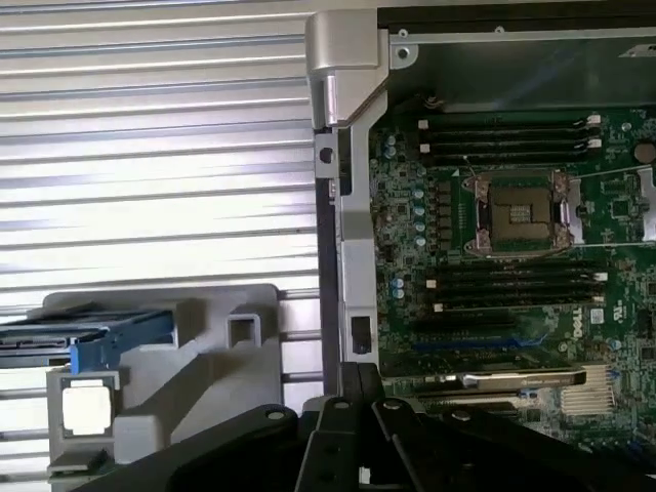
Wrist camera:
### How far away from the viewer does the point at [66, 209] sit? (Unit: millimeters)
376 millimeters

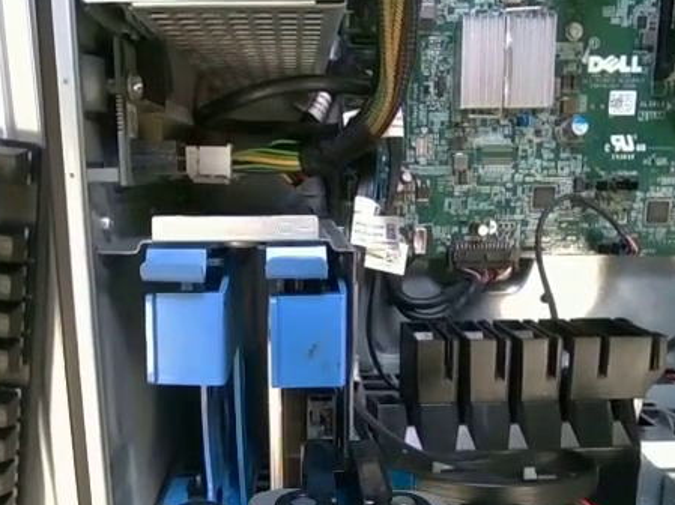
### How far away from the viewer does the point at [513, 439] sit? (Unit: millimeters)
234 millimeters

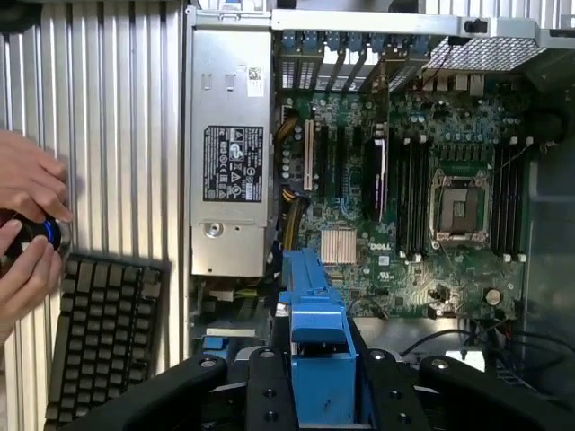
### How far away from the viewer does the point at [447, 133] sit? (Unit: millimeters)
442 millimeters

